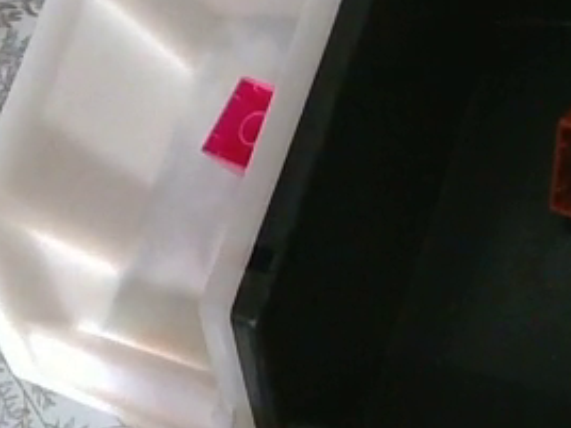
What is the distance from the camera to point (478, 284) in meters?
0.264

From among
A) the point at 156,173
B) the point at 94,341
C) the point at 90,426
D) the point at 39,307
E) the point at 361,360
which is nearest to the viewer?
the point at 361,360

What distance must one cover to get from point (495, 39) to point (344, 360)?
0.401 ft

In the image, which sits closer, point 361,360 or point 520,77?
point 361,360

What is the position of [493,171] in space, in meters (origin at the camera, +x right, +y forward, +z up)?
(0.066, 0.276, 0.013)

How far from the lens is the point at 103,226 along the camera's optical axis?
1.062ft

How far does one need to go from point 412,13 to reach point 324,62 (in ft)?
0.113

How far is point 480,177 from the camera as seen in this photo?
277 mm

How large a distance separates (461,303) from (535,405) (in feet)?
0.128

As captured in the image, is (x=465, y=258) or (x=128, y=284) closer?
(x=465, y=258)

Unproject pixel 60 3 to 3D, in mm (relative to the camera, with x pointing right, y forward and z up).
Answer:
(-79, 296, 74)

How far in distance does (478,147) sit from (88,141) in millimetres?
140

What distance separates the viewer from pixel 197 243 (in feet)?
1.067

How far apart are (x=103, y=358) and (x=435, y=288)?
11.1 cm

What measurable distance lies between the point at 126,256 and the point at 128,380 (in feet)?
0.258

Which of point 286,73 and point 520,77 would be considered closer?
point 286,73

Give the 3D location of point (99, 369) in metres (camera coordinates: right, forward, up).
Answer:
(-0.063, 0.275, -0.053)

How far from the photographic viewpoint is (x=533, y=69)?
0.927 ft

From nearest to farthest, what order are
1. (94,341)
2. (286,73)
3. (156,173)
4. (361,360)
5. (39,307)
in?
(286,73) < (361,360) < (94,341) < (39,307) < (156,173)

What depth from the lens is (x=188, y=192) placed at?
0.337 meters

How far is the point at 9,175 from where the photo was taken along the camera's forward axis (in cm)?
28.5

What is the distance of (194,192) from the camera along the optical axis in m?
0.335

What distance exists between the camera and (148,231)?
0.339 metres
